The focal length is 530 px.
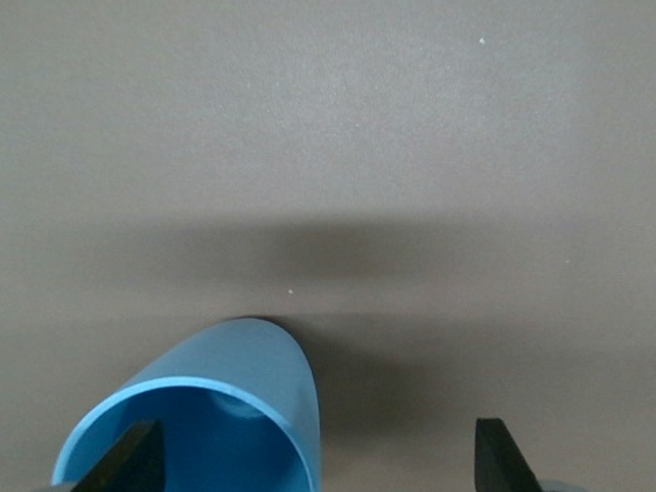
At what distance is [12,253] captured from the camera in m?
0.262

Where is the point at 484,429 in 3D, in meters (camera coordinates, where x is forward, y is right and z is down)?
(0.139, 0.041, 0.049)

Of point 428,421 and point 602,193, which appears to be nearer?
point 602,193

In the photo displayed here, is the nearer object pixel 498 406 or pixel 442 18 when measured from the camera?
pixel 442 18

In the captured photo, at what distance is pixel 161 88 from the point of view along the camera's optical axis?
0.247 meters

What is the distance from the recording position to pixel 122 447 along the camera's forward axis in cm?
13.6

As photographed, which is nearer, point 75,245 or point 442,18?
point 442,18

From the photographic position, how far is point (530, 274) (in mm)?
254

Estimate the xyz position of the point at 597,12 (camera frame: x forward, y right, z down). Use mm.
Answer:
(234, 125, -108)

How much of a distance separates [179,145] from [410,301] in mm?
133

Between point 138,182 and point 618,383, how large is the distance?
0.256 metres

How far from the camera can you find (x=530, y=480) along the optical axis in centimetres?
11.6

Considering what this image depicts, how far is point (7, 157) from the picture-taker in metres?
0.255

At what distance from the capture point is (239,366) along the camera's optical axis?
18.1 centimetres

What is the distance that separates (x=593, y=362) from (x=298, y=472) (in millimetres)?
154

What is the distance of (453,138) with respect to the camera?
0.245 meters

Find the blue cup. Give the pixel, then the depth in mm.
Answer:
(207,444), 245 mm

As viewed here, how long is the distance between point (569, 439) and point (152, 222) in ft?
0.771
